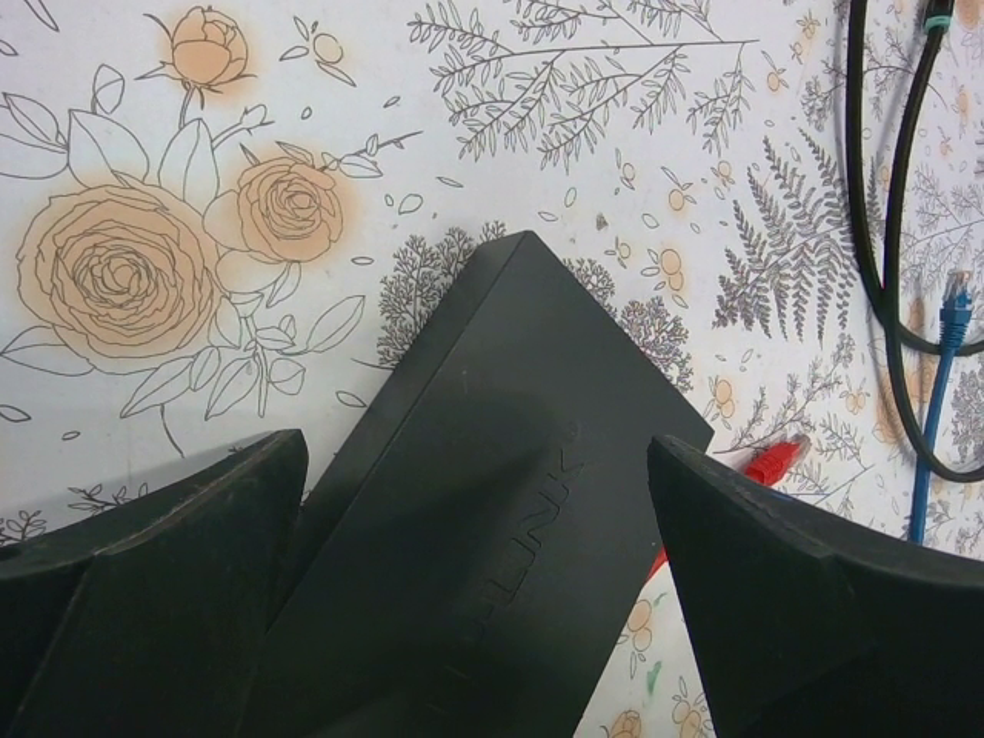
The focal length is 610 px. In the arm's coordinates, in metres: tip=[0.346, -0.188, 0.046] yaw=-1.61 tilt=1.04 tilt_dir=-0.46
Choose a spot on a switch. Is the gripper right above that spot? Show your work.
Switch: at (492, 538)
Where the gripper would land: (471, 446)
Error right in the picture: about 0.007 m
Error up in the picture: about -0.024 m
Picture right, in the arm's axes = (cos(yaw), sin(yaw)) = (cos(-1.61), sin(-1.61)) = (-0.039, -0.999)
Picture up, in the arm's axes = (-sin(yaw), cos(yaw)) = (0.999, -0.039)
Move = error right * picture right + error up * picture up = 0.007 * (-0.039, -0.999) + (-0.024) * (0.999, -0.039) = (-0.024, -0.006) m
Goal = tip + move = (0.346, -0.188) + (-0.024, -0.006) = (0.322, -0.194) m
Length of the move = sqrt((-0.024)^2 + (-0.006)^2) = 0.025 m
Lined up (within 0.02 m)? 0.025 >= 0.02, so no
